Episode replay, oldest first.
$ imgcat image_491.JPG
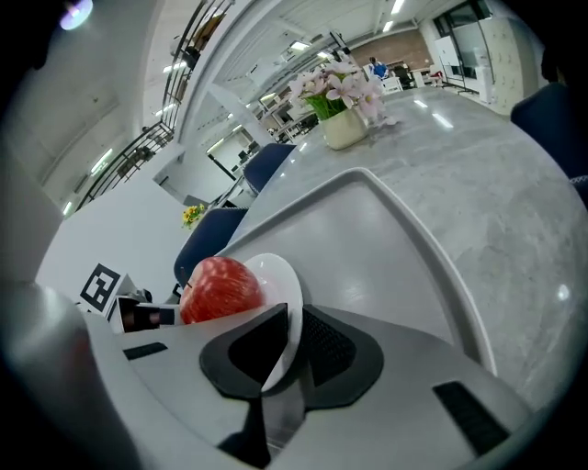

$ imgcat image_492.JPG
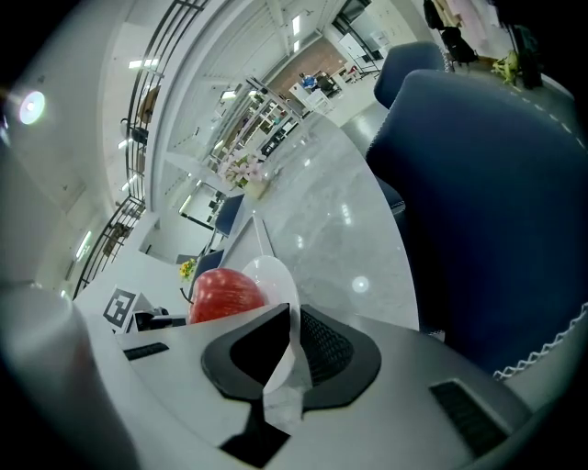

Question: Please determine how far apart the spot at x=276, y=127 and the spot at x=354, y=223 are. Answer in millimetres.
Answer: 2664

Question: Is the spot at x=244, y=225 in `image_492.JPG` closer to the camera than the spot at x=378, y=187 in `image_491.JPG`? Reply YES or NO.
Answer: NO

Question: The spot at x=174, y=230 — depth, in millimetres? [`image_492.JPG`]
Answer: 4132

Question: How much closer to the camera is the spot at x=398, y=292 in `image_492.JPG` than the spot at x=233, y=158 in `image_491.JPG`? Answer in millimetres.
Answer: 5270

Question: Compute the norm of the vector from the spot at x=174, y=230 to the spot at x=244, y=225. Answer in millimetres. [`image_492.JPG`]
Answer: 5642

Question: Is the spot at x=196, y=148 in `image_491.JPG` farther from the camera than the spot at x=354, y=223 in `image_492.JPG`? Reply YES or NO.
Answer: YES

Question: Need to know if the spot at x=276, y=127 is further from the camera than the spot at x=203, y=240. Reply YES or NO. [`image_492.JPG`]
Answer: NO

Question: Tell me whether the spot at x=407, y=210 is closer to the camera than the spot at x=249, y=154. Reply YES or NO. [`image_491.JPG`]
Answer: YES

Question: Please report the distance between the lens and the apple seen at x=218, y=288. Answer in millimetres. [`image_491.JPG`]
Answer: 113

